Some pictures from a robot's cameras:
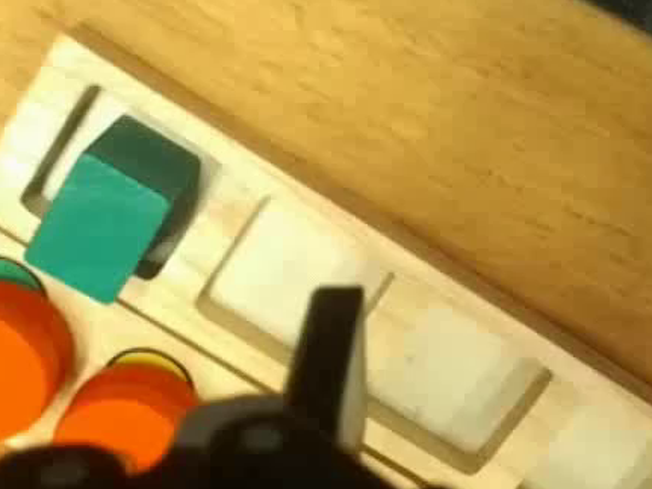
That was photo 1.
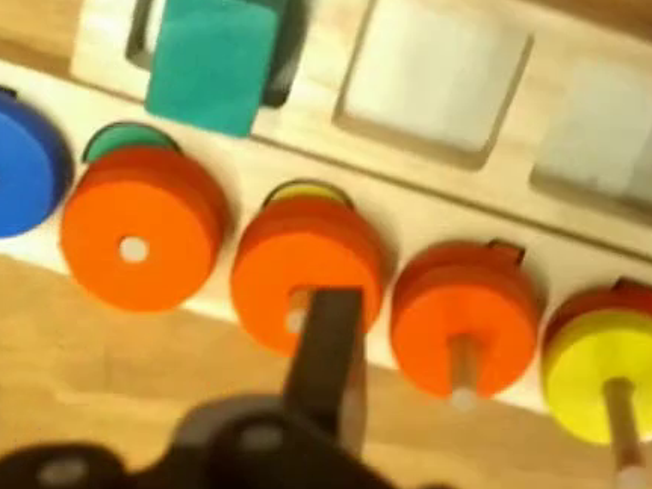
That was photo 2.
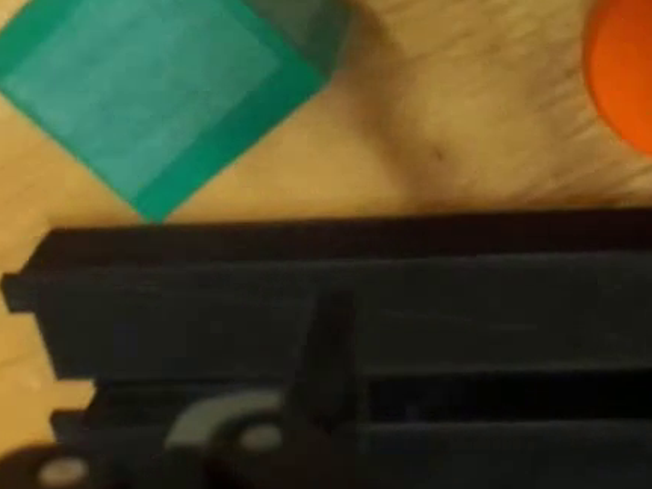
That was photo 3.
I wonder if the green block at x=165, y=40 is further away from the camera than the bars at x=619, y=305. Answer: no
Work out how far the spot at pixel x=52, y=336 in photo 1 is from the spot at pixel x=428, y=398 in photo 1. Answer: Roughly 0.100 meters in a straight line.
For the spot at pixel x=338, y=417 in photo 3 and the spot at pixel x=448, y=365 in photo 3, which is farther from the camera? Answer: The spot at pixel x=448, y=365 in photo 3 is more distant.
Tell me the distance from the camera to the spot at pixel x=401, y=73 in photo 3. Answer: It's about 0.182 meters away.
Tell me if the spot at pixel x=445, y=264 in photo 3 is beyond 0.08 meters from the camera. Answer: yes
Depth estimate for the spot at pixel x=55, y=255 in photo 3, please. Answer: The spot at pixel x=55, y=255 in photo 3 sits about 0.207 meters away.
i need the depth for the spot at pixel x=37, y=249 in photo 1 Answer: Around 0.271 meters.
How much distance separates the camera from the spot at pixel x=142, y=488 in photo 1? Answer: It's 0.117 meters away.
